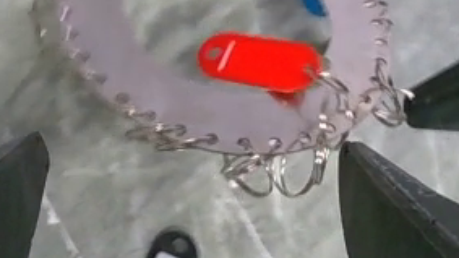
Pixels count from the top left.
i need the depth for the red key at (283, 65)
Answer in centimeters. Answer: 23.8 cm.
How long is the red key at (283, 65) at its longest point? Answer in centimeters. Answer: 4.7 cm.
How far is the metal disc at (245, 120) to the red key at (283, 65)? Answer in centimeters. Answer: 2.9 cm.
